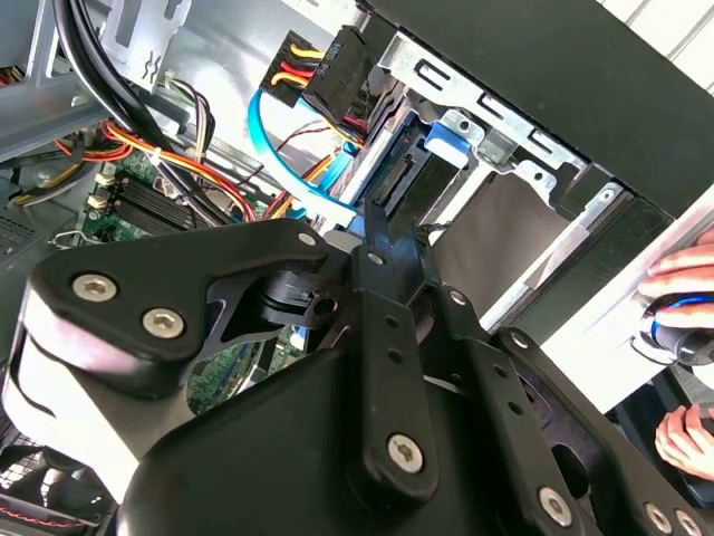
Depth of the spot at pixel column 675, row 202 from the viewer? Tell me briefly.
156 millimeters or so.
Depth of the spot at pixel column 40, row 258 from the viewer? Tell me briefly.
326 millimeters or so.
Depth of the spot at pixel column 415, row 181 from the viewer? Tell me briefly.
179 millimeters or so.
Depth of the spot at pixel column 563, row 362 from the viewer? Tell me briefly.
421 millimeters or so.
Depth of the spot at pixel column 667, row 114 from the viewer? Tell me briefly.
142 millimeters or so.
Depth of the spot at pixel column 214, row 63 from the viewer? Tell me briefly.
302 millimeters or so.
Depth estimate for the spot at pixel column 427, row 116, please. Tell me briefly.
Roughly 165 millimeters.
